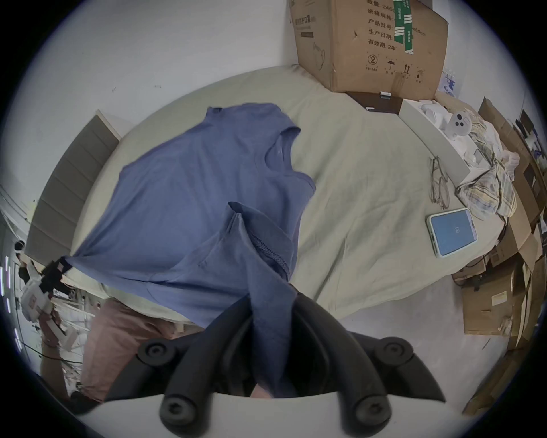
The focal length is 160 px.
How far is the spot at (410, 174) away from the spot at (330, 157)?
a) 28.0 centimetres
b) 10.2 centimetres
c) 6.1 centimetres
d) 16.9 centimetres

d

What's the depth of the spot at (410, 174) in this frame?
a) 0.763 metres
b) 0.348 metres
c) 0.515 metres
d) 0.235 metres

d

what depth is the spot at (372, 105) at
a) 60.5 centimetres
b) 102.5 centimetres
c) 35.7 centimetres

c

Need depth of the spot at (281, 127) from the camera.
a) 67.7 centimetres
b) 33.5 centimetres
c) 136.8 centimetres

b

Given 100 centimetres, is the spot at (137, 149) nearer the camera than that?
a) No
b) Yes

b

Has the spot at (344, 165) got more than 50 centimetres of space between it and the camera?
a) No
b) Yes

a

